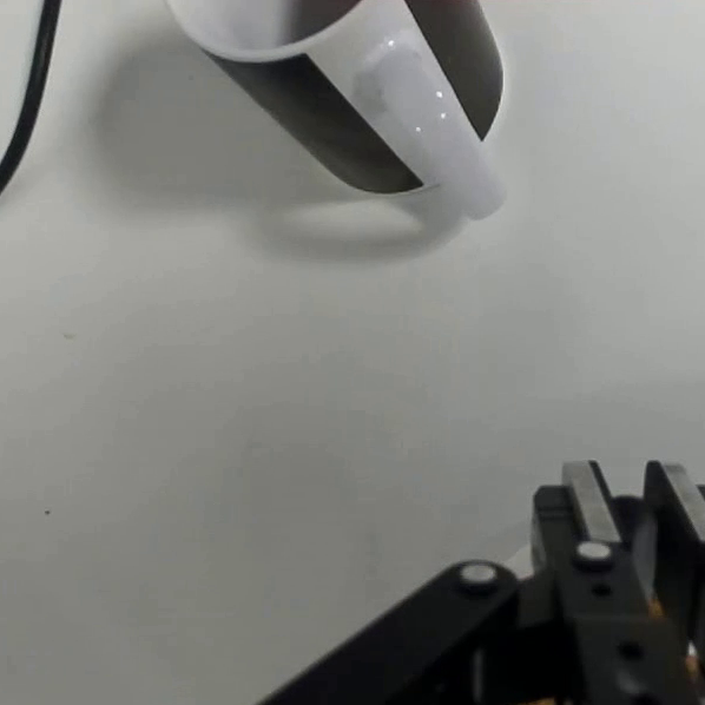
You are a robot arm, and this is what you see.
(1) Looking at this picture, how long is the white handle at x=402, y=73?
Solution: Around 2.7 inches.
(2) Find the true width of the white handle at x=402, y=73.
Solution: Around 0.7 inches.
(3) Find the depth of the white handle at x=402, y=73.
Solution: Around 9.8 inches.
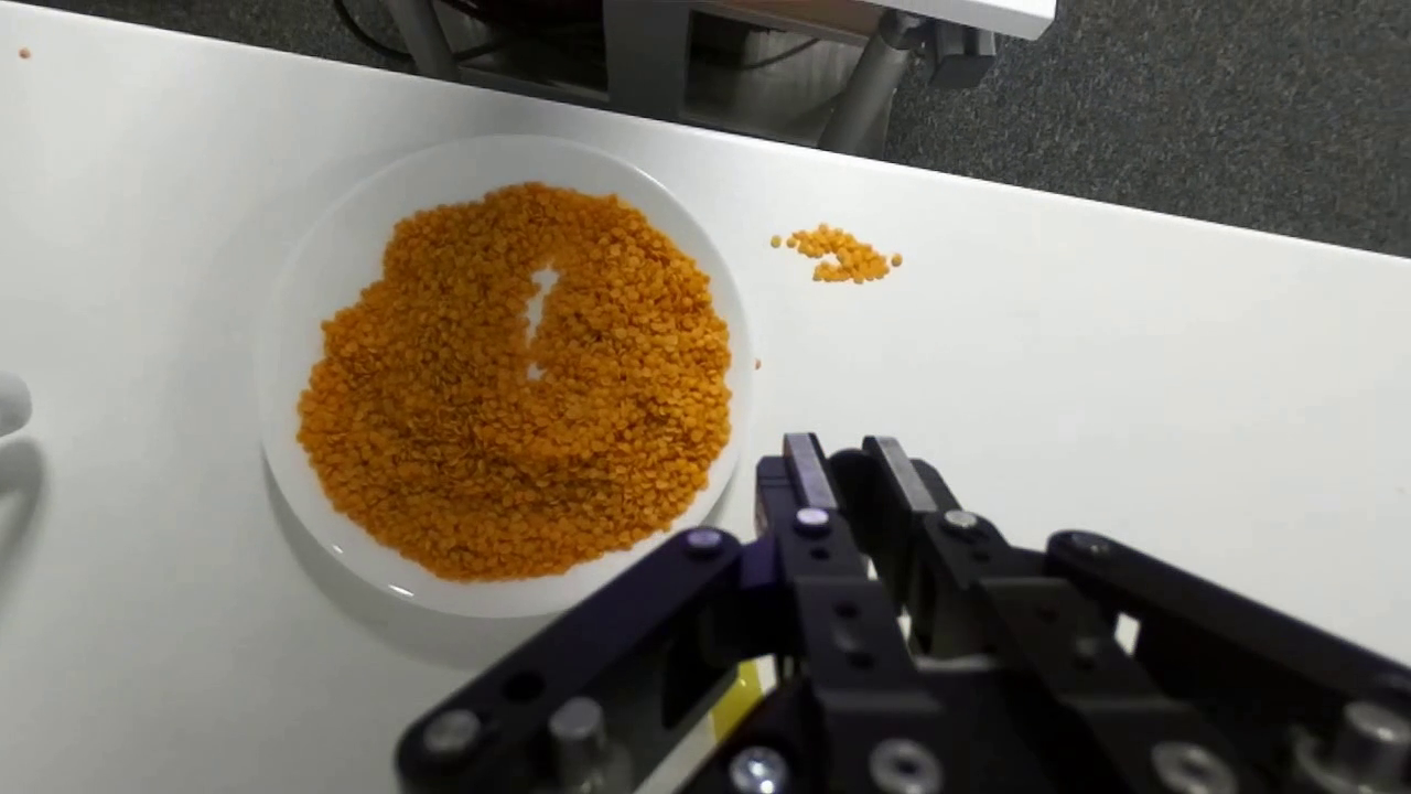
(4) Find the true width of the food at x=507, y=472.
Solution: Around 5.9 inches.
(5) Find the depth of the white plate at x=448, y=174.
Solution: Around 12.2 inches.
